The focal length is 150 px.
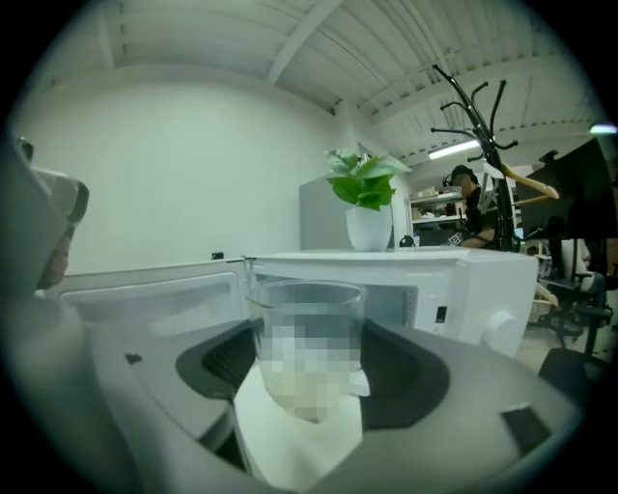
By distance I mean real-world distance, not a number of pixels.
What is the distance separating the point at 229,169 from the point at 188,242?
54.7 centimetres

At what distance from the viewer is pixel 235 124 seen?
851 mm

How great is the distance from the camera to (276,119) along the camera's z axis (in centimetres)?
105.1

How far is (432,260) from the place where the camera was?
5.14 inches

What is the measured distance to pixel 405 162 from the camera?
2.703 metres

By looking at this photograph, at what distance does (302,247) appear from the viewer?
1.033m

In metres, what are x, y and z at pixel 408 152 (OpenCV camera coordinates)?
(2.185, -2.070, 2.514)

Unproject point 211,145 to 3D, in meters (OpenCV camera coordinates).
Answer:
(-0.669, -0.699, 0.771)

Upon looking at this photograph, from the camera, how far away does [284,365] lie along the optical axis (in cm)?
6.3

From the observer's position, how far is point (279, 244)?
3.483 feet

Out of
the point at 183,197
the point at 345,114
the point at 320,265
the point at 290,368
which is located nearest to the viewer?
the point at 290,368

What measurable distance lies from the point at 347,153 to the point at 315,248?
737 millimetres

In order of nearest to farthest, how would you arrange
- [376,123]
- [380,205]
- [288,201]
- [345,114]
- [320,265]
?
[320,265]
[380,205]
[288,201]
[345,114]
[376,123]

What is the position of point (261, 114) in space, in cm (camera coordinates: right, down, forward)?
(-41.5, -114.3, 96.5)

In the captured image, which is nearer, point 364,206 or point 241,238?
point 364,206

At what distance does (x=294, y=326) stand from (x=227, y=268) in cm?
22.6

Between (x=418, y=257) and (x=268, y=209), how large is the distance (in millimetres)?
1011

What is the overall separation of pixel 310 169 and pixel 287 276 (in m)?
1.276

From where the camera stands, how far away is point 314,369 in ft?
0.202

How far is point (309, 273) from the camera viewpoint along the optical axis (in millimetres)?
209

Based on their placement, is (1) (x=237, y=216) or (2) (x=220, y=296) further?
(1) (x=237, y=216)

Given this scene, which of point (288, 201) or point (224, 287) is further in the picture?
point (288, 201)

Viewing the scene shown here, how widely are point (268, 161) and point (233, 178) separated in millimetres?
319
